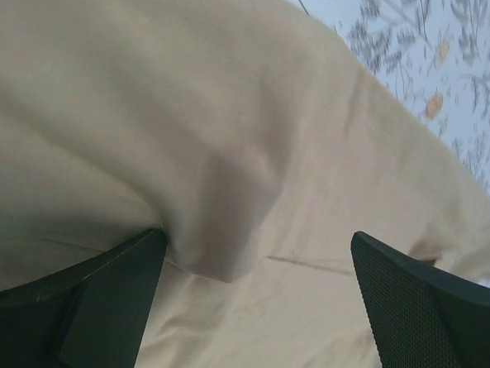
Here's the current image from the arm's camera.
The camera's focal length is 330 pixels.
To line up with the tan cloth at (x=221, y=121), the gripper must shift left.
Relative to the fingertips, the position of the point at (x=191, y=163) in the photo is higher.
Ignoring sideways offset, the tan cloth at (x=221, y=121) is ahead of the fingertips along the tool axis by 3.8 cm.
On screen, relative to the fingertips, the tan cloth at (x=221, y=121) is higher.
